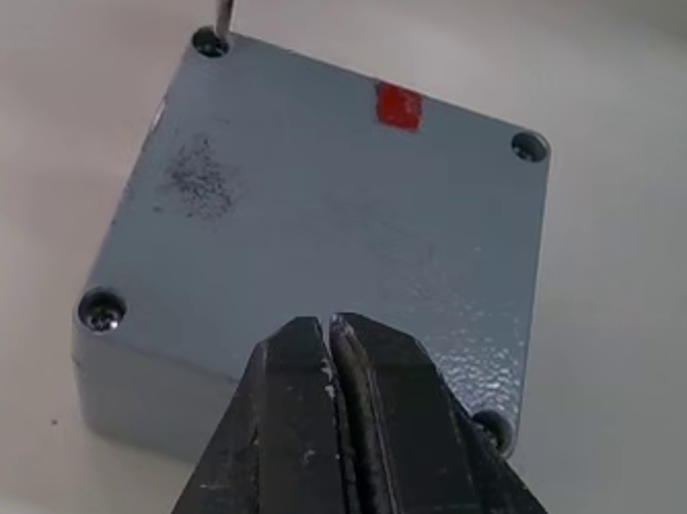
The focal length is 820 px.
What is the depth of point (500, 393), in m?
0.138
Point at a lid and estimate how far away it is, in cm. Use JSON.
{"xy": [311, 200], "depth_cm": 14.9}
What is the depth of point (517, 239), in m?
0.153
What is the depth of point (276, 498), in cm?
6.3
